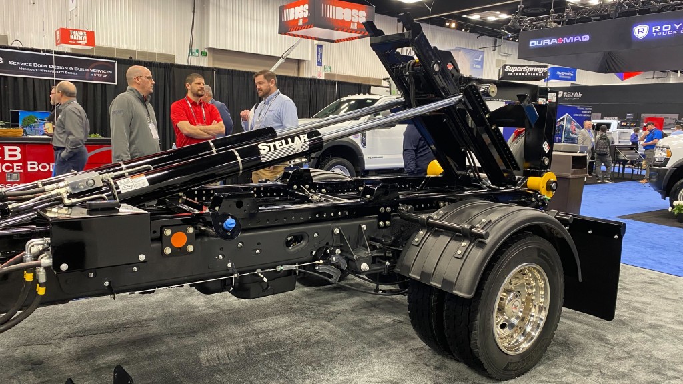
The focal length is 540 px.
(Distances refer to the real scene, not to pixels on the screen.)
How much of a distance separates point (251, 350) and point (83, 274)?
57.8 inches

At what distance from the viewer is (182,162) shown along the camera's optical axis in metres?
2.76

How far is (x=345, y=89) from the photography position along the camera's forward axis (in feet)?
61.3

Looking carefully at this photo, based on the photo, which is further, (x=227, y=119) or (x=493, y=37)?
(x=493, y=37)

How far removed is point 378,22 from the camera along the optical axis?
22.4 metres

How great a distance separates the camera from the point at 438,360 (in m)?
3.50

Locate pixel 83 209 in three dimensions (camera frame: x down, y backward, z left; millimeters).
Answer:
(78, -2395, 1144)

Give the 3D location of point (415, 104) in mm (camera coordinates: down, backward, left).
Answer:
(-630, -3875, -534)

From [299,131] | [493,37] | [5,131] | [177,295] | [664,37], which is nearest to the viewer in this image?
[299,131]

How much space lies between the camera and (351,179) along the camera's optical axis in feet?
14.7

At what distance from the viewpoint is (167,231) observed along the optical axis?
259cm

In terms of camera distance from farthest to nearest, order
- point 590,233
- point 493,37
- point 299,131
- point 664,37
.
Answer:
point 493,37
point 664,37
point 590,233
point 299,131

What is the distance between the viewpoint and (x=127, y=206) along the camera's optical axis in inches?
99.2

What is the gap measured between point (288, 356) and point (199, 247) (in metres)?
1.16

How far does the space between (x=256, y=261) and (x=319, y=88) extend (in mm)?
15700

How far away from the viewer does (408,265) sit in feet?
10.5

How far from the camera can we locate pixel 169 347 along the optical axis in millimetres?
3584

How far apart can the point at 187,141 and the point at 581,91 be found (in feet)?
104

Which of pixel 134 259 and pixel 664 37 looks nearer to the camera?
pixel 134 259

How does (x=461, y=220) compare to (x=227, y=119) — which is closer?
(x=461, y=220)

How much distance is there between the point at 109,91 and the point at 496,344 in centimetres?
1323

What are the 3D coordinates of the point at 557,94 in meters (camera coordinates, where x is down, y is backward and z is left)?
(-0.79, -4.34, -1.74)

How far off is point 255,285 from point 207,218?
0.51 meters
